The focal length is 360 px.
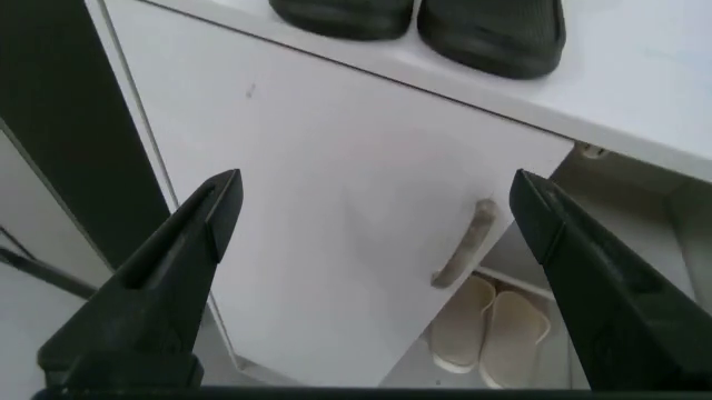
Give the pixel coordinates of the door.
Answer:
(333, 232)

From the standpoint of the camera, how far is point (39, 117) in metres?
0.429
